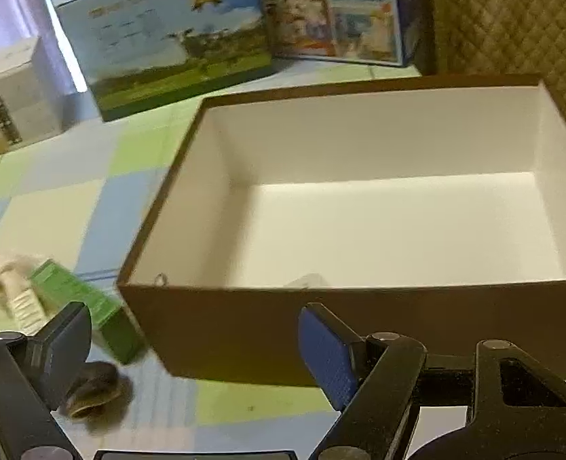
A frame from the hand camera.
Next: point (214, 169) or point (255, 82), which is closer to the camera? Answer: Point (214, 169)
How far from point (338, 142) is point (59, 272)? Answer: 297 mm
Point (480, 184) is how far from point (371, 253)? Answer: 144 mm
How far away does point (59, 272) sit from the point where this was shot? Answer: 433 mm
For this image, is point (338, 142) less than 300 mm away from the camera? Answer: No
What distance is there between point (255, 82) and point (214, 169)? Answer: 277 mm
